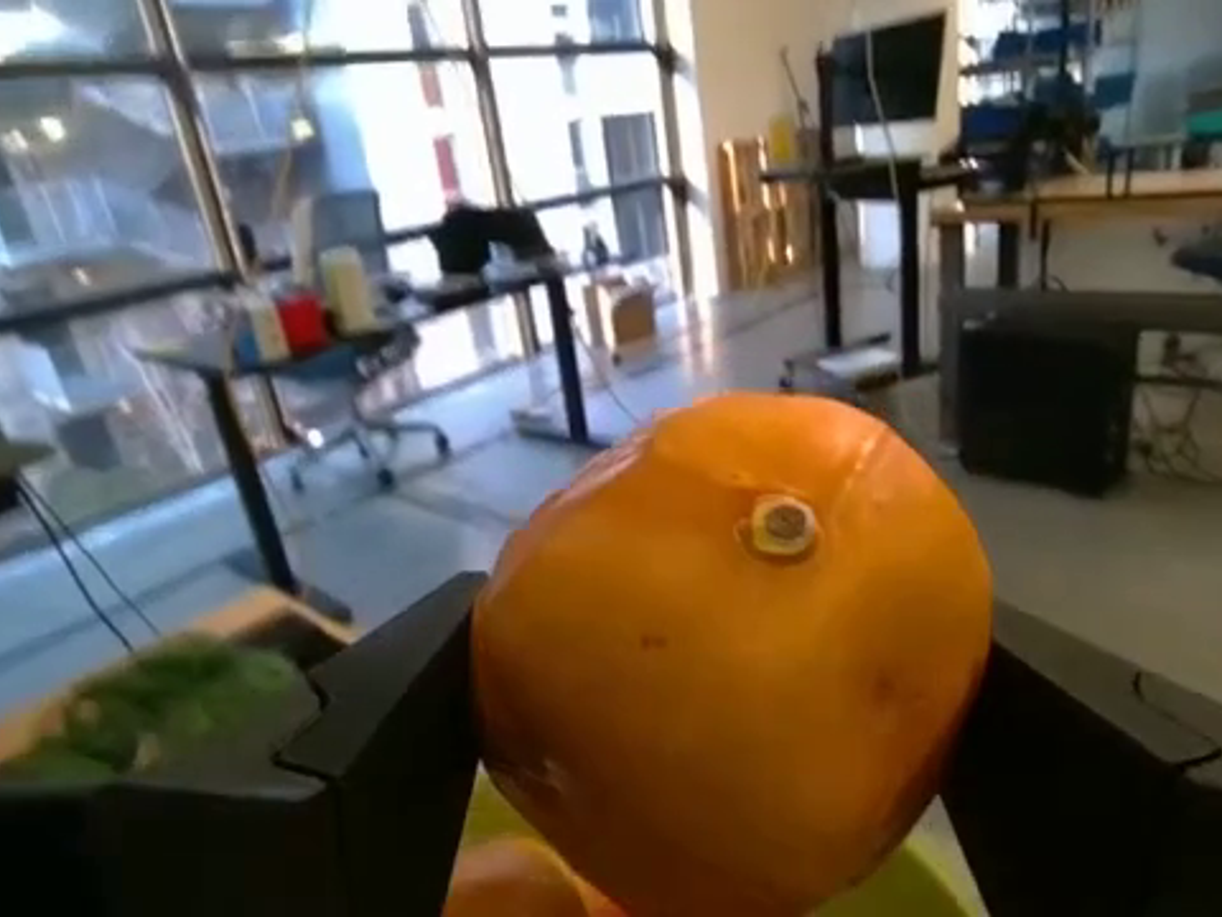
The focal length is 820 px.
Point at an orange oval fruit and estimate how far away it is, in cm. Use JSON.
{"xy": [731, 638], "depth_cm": 7.3}
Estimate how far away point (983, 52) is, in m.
3.524
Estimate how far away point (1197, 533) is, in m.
2.274
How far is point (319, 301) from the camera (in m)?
2.356
